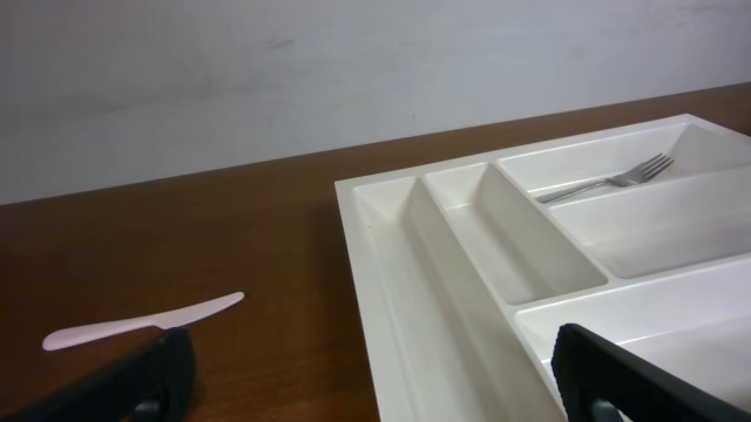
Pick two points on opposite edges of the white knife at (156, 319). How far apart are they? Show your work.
True size ≈ 16.9 cm
Opposite edges: (43, 344), (235, 303)
Size in the image = √((235 − 43)² + (344 − 303)²) = 196 px
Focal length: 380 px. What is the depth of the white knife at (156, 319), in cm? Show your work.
Distance = focal length × true size / size in the image = 380 × 16.9 / 196 = 32.8 cm
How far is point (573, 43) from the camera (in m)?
0.58
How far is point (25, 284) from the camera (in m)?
0.42
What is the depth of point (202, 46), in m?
0.53
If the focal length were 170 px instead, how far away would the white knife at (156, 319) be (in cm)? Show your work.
Distance = focal length × true size / size in the image = 170 × 16.9 / 196 = 14.7 cm
